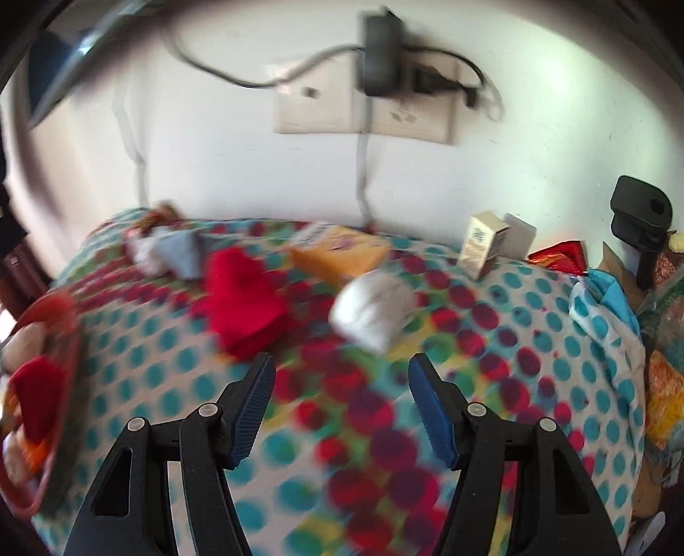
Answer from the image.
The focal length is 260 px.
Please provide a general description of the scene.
Two dark gripper arms extend over a surface covered with a colourful dotted fabric, on which various cloth items and small packages rest. Behind it is a pale wall with electrical sockets and cables, and a basket of assorted items stands at the left.
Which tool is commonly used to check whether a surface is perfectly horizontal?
A spirit level.
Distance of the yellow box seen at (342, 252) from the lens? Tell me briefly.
Looks like 8.9 in.
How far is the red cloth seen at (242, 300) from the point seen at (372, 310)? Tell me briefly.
About 3.5 in.
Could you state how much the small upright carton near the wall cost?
The price of the carton cannot be determined from the photo.
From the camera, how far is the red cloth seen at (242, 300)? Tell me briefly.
Roughly 6.8 in.
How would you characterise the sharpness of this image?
The image is somewhat blurred, particularly around the items on the left and in the centre.
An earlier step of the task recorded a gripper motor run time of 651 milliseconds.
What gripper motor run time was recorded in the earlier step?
651 milliseconds.
